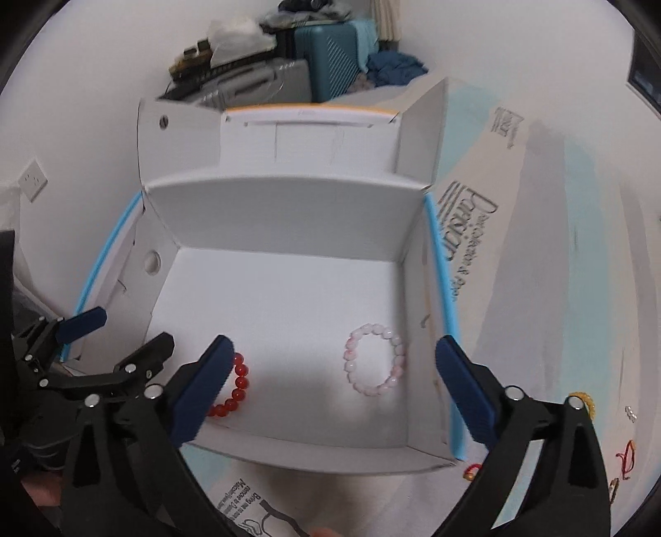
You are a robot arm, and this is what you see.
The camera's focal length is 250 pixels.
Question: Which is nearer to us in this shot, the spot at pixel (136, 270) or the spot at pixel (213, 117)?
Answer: the spot at pixel (136, 270)

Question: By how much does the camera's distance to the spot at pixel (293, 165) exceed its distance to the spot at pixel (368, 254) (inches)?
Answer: around 4.8 inches

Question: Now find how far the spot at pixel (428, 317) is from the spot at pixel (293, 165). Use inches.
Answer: around 14.4 inches

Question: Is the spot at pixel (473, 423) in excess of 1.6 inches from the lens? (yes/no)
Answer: yes

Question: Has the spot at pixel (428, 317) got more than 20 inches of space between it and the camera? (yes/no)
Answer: no

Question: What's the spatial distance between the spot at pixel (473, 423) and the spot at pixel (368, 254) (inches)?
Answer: around 10.0 inches

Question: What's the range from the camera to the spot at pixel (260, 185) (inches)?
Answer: around 9.4 inches

